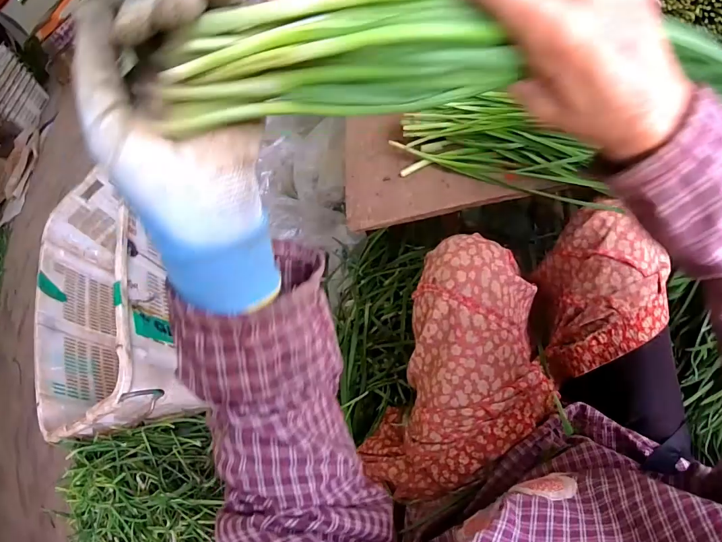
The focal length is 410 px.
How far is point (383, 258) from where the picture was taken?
87.6 cm

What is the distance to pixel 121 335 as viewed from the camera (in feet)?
2.257

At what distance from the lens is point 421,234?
877 millimetres

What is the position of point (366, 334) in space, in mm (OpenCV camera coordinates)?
(9, 115, 750)

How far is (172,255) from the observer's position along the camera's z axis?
0.179 m

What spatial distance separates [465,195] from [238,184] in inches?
15.01

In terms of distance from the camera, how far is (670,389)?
0.373 metres

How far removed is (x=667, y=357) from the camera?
379 millimetres

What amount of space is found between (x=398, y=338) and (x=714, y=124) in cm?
63.8

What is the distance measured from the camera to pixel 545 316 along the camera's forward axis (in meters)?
0.506

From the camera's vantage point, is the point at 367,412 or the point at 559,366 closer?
the point at 559,366

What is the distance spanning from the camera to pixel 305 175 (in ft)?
2.918

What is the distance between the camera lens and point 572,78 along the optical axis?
0.136 meters

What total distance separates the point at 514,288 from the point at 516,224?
418mm

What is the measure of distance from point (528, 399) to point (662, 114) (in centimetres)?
36.4

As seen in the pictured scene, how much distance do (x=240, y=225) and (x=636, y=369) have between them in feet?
1.413

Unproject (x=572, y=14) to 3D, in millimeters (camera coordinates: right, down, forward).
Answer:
(75, -99, 120)

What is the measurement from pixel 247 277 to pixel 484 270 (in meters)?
0.298

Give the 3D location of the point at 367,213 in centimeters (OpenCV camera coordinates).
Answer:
(0.7, -7.3, 53.6)
